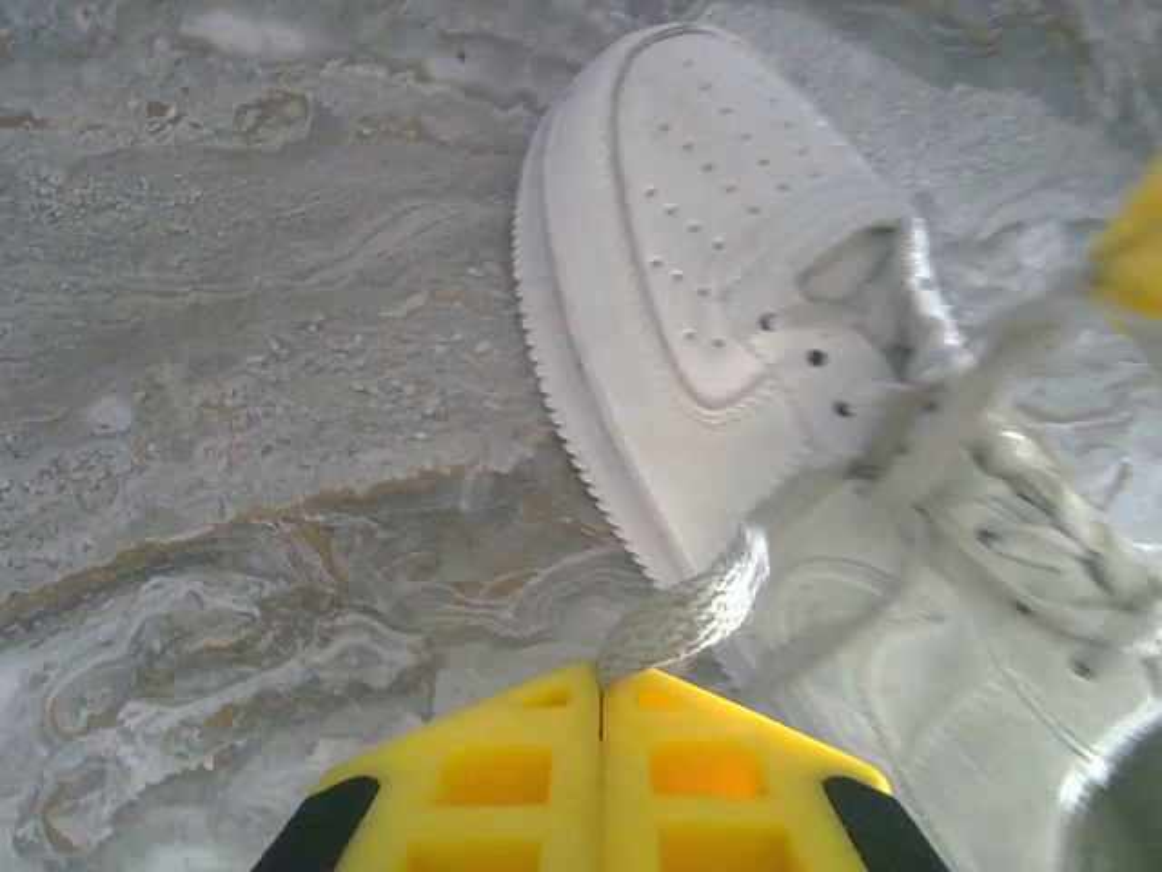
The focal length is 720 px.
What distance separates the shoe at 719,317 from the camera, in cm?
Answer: 16.3 centimeters.
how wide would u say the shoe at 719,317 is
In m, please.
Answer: 0.100 meters.
